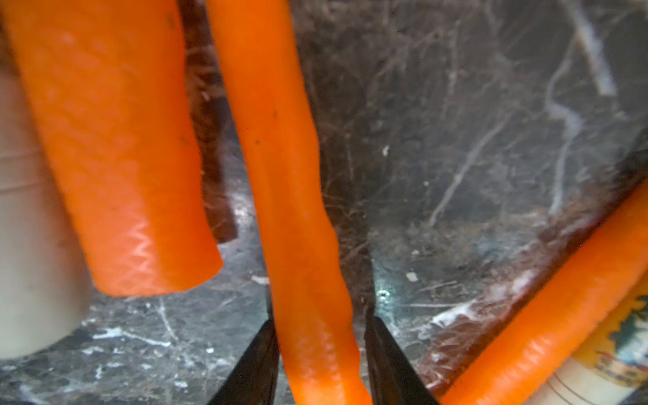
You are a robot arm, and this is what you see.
> If a sheet were pulled sideways across the picture so it covered the orange sickle at column 100, row 52 before the orange-handled sickle at column 557, row 328, which side would it come from, right or left?
A. right
B. left
B
> A pointer held at the orange-handled sickle at column 557, row 328 should indicate the orange sickle at column 100, row 52. Which way in the image does it aim horizontally, right or left?
A. right
B. left
B
> If y grows downward from the top of the photo, does the orange-handled sickle at column 557, row 328 have a bigger y than the orange sickle at column 100, row 52?
A. yes
B. no
A
